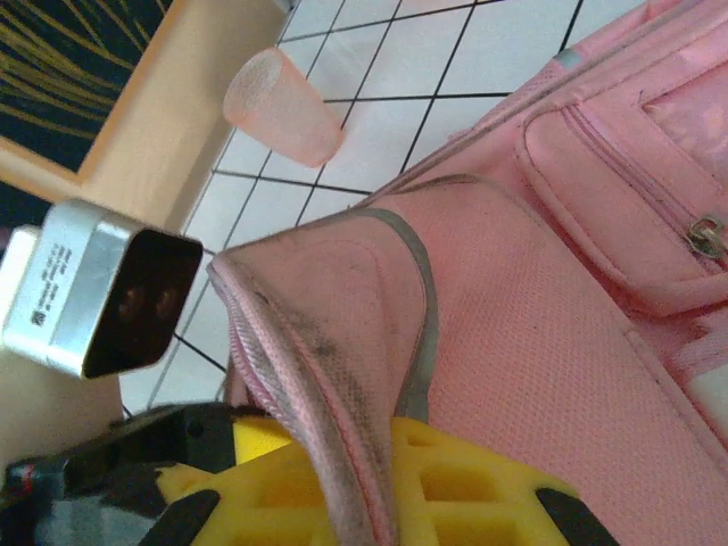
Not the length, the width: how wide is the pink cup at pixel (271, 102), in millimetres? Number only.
67
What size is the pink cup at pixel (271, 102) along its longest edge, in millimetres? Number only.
111
